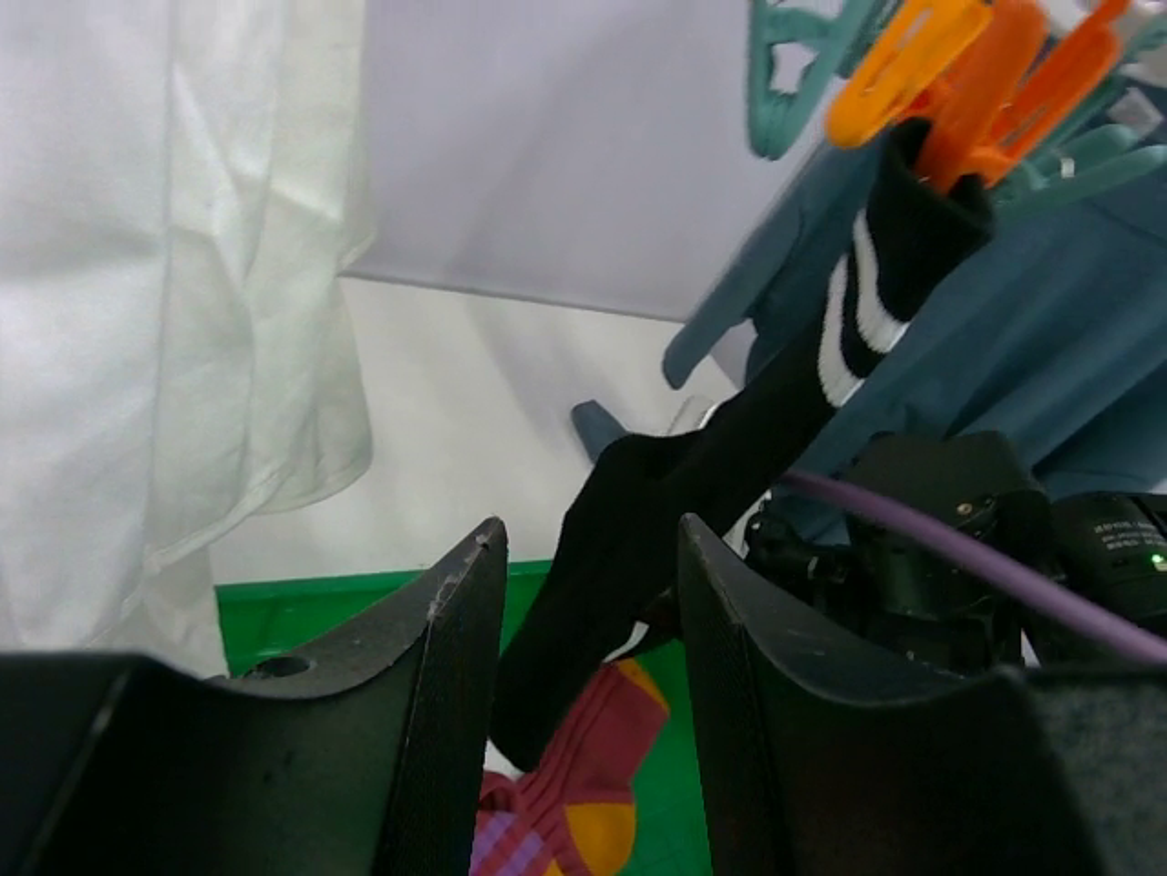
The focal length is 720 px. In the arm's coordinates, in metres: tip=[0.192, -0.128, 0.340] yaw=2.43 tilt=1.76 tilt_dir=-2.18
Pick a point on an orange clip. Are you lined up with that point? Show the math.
Orange clip: at (978, 86)
Going straight down, the gripper lands: below the image
Error right in the image ≈ 0.053 m
Error up in the image ≈ 0.087 m
Image right, in the arm's axes = (cos(yaw), sin(yaw)) = (cos(2.43), sin(2.43)) = (-0.757, 0.653)
Image up, in the arm's axes = (-sin(yaw), cos(yaw)) = (-0.653, -0.757)
Move = error right × image right + error up × image up = 0.053 × (-0.757, 0.653) + 0.087 × (-0.653, -0.757) = (-0.097, -0.031) m
Target = tip + move = (0.192, -0.128) + (-0.097, -0.031) = (0.095, -0.159) m
Length of the move = √((-0.097)² + (-0.031)²) = 0.102 m
Lined up (within 0.02 m)? 0.102 ≥ 0.02, so no
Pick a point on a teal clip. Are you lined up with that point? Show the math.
Teal clip: at (1107, 163)
Going straight down, the gripper lands: below the image
Error right in the image ≈ 0.108 m
Error up in the image ≈ 0.100 m
Image right, in the arm's axes = (cos(yaw), sin(yaw)) = (cos(2.43), sin(2.43)) = (-0.757, 0.653)
Image up, in the arm's axes = (-sin(yaw), cos(yaw)) = (-0.653, -0.757)
Move = error right × image right + error up × image up = 0.108 × (-0.757, 0.653) + 0.100 × (-0.653, -0.757) = (-0.147, -0.005) m
Target = tip + move = (0.192, -0.128) + (-0.147, -0.005) = (0.045, -0.133) m
Length of the move = √((-0.147)² + (-0.005)²) = 0.147 m
Lined up (within 0.02 m)? 0.147 ≥ 0.02, so no
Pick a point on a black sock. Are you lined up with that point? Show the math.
Black sock: at (613, 564)
Going straight down, the gripper lands: below the image
Error right in the image ≈ 0.049 m
Error up in the image ≈ 0.070 m
Image right, in the arm's axes = (cos(yaw), sin(yaw)) = (cos(2.43), sin(2.43)) = (-0.757, 0.653)
Image up, in the arm's axes = (-sin(yaw), cos(yaw)) = (-0.653, -0.757)
Move = error right × image right + error up × image up = 0.049 × (-0.757, 0.653) + 0.070 × (-0.653, -0.757) = (-0.083, -0.021) m
Target = tip + move = (0.192, -0.128) + (-0.083, -0.021) = (0.109, -0.149) m
Length of the move = √((-0.083)² + (-0.021)²) = 0.086 m
Lined up (within 0.02 m)? 0.086 ≥ 0.02, so no
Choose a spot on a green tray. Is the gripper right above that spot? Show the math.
Green tray: at (268, 619)
Going straight down, the gripper lands: below the image
Error right in the image ≈ -0.057 m
Error up in the image ≈ 0.152 m
Image right, in the arm's axes = (cos(yaw), sin(yaw)) = (cos(2.43), sin(2.43)) = (-0.757, 0.653)
Image up, in the arm's axes = (-sin(yaw), cos(yaw)) = (-0.653, -0.757)
Move = error right × image right + error up × image up = -0.057 × (-0.757, 0.653) + 0.152 × (-0.653, -0.757) = (-0.056, -0.152) m
Target = tip + move = (0.192, -0.128) + (-0.056, -0.152) = (0.136, -0.280) m
Length of the move = √((-0.056)² + (-0.152)²) = 0.162 m
Lined up (within 0.02 m)? 0.162 ≥ 0.02, so no
